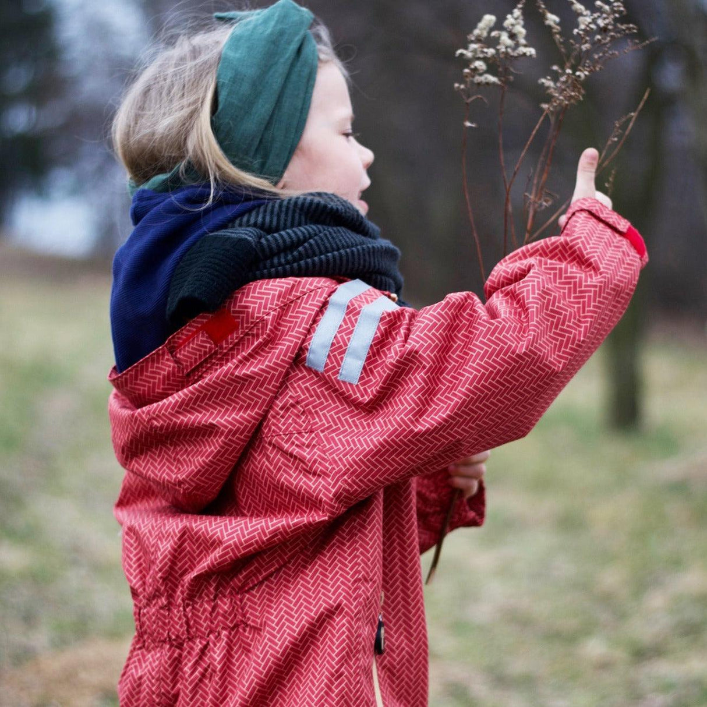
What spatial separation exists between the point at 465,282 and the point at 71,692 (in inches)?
360

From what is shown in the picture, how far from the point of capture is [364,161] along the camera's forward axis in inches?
68.4

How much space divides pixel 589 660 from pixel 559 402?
16.0ft

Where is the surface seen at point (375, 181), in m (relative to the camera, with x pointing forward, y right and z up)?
(11.09, 0.28, 2.18)

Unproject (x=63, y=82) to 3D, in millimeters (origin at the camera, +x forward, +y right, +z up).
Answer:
(15117, -5017, 4695)

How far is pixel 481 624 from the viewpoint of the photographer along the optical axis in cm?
416

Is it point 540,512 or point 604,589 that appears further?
point 540,512

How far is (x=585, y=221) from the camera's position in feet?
4.93

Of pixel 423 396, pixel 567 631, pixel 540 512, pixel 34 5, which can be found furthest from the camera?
pixel 34 5

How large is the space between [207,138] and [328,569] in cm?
79

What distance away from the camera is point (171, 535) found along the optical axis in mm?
1548

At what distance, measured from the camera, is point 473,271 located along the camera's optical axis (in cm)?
1202

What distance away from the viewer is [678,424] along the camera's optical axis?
7.52 metres

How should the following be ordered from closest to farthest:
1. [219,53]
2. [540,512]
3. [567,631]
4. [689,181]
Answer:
[219,53]
[567,631]
[540,512]
[689,181]

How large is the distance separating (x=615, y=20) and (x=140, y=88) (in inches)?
172

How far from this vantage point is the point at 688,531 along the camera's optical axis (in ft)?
16.1

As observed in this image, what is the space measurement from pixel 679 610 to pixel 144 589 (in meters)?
3.12

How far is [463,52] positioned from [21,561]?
3447 millimetres

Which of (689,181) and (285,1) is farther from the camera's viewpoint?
(689,181)

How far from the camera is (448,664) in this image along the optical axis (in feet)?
12.3

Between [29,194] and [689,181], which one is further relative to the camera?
[29,194]

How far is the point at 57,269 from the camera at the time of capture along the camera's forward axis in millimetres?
14492

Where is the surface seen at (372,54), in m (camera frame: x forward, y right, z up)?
(6.54, 0.14, 2.24)
